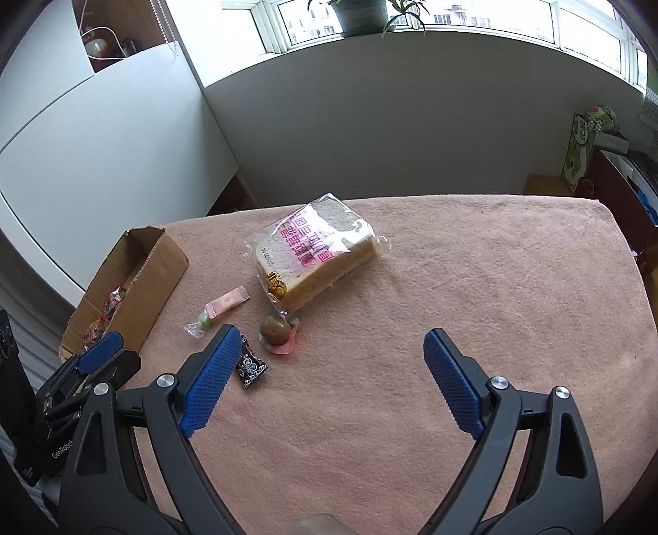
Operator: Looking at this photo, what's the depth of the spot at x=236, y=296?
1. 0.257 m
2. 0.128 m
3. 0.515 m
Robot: 1
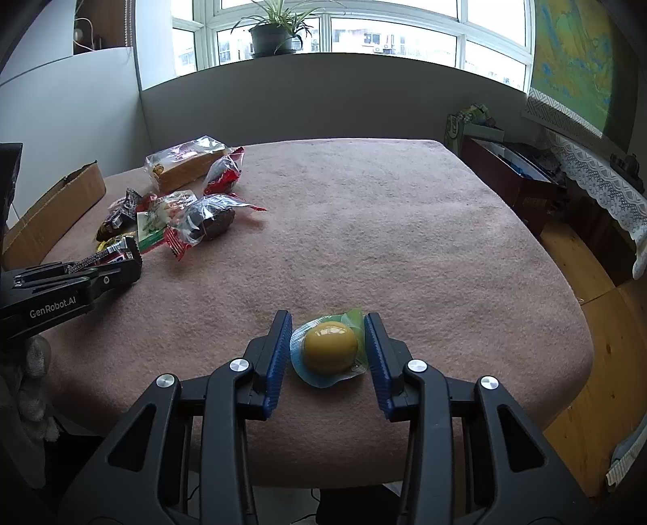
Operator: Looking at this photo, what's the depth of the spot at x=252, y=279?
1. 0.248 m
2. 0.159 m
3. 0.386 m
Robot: 2
